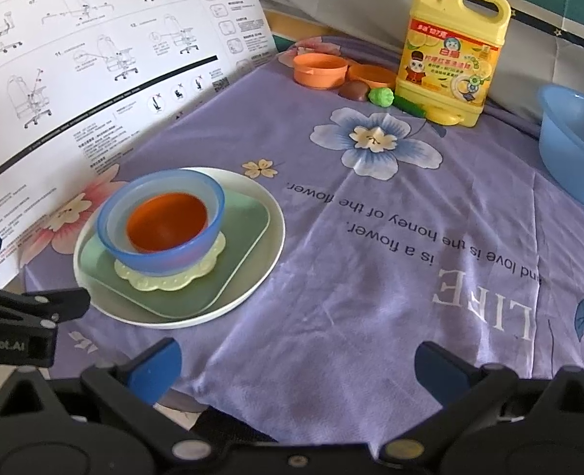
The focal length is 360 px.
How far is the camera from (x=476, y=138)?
0.488 metres

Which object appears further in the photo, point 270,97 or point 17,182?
point 270,97

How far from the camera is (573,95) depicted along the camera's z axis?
17.99 inches

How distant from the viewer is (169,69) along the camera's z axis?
0.509 meters

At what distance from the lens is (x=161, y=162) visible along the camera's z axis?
0.403 m

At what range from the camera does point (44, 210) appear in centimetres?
36.4

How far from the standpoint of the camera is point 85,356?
23.2 centimetres

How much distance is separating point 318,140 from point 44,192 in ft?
1.143

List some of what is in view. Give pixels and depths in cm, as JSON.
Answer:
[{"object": "pale yellow flower-edged dish", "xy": [165, 282], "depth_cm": 26.1}, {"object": "white round plate", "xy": [268, 247], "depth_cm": 28.6}, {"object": "yellow detergent bottle", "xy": [451, 55], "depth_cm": 45.0}, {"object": "green square plate", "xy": [244, 236], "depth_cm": 29.8}, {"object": "orange bowl", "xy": [165, 221], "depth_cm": 27.7}, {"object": "large instruction sheet", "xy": [40, 55], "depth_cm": 35.5}]

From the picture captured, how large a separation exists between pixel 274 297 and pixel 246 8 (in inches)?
25.89

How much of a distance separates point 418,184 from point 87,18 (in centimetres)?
52.0

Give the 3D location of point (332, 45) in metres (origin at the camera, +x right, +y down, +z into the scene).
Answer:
(0.078, -0.380, 0.643)

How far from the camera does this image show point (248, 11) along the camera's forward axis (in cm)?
65.9

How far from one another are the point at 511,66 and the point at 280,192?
50.8cm

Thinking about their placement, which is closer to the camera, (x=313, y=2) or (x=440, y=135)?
(x=440, y=135)

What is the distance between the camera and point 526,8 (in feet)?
1.435

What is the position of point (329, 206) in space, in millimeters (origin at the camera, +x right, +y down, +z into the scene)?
(36, -30, 353)

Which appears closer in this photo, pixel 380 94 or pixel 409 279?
pixel 409 279
